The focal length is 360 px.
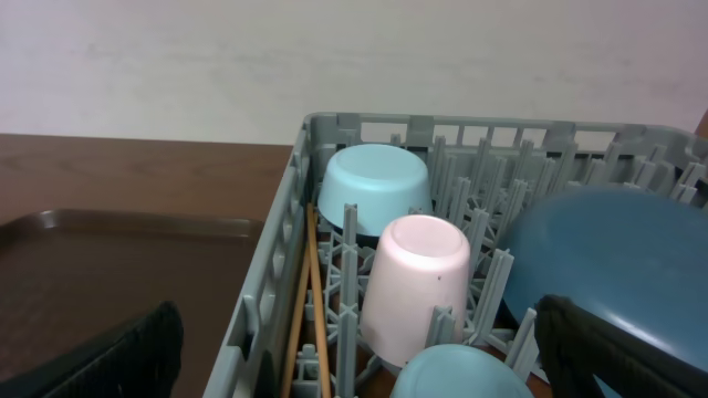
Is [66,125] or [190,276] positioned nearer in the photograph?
[190,276]

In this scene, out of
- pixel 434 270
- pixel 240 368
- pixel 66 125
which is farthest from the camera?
pixel 66 125

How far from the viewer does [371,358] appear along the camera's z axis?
0.252m

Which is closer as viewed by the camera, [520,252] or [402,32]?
[520,252]

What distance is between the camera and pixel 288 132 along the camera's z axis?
61.5 centimetres

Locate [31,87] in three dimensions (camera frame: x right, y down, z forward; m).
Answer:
(-0.528, -0.181, 0.588)

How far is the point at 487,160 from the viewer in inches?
18.22

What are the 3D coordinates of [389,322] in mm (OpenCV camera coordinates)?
(25, 80, 230)

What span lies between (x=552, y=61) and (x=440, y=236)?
467mm

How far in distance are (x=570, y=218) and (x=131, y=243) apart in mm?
412

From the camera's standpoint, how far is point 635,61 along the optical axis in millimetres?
540

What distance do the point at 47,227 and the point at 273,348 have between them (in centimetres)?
34.4

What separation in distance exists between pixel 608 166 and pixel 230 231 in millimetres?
479

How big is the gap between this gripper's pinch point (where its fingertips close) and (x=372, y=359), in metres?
0.175

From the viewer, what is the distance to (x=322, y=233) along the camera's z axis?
1.246 feet

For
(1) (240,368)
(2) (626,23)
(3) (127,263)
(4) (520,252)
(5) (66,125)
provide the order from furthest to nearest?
(5) (66,125) → (2) (626,23) → (3) (127,263) → (4) (520,252) → (1) (240,368)

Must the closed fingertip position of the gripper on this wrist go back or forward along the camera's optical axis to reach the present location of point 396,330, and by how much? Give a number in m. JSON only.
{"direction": "forward", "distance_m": 0.134}

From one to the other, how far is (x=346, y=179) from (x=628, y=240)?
0.213 m

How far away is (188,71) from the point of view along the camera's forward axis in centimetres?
56.9

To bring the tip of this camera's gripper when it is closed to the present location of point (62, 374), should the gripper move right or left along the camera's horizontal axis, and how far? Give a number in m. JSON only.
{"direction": "left", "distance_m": 0.048}

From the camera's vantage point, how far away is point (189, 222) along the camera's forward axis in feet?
1.336

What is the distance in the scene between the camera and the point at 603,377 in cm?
6.6

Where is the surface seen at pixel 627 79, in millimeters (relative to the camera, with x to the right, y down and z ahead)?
(431, -184, 553)

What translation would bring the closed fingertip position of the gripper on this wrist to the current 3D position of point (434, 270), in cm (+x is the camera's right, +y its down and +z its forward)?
(4.8, 0.7, 11.1)

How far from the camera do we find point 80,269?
0.343 meters

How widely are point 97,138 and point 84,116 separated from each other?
0.134 ft

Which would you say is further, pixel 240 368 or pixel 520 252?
pixel 520 252
